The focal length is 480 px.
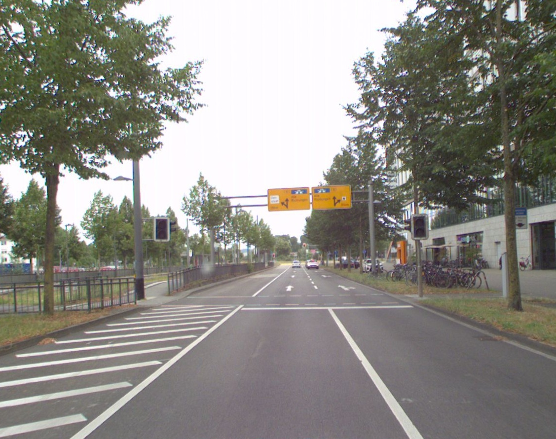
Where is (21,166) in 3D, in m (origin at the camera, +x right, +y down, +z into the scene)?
(-6.69, -1.33, 12.79)

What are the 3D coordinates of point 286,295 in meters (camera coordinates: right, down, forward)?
(0.36, 3.28, 20.39)

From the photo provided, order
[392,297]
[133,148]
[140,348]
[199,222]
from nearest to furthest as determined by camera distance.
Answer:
1. [140,348]
2. [133,148]
3. [392,297]
4. [199,222]

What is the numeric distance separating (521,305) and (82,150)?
44.0 feet

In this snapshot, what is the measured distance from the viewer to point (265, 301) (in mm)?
18084

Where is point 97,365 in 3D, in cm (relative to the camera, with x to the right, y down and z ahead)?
(-270, 218, 706)

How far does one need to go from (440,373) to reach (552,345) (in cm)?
254

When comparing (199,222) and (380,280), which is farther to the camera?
(199,222)

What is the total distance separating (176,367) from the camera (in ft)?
22.7

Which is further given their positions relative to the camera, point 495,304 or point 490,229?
point 490,229

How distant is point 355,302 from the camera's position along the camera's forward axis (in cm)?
1685

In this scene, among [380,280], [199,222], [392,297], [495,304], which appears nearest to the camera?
[495,304]

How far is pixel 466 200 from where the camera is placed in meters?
20.6

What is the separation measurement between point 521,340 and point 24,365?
830 cm

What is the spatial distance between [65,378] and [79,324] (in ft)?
16.6

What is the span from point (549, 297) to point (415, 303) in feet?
14.6

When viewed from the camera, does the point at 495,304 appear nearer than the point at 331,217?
Yes

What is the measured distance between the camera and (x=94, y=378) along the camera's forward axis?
6.28 meters

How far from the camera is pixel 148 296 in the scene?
21210 mm

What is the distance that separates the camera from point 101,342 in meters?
9.05

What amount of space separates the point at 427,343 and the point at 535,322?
8.54ft

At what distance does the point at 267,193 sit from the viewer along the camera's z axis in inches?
1459

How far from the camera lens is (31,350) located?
8445 mm
